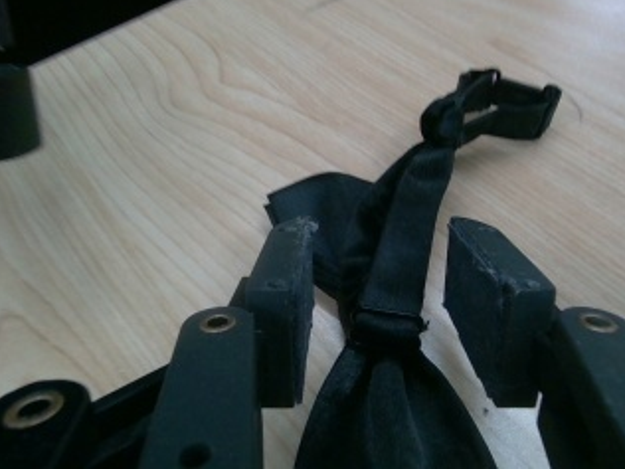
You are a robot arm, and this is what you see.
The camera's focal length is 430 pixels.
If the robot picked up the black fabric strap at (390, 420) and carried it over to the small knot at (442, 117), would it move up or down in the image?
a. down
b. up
b
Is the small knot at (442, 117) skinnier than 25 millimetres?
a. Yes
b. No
a
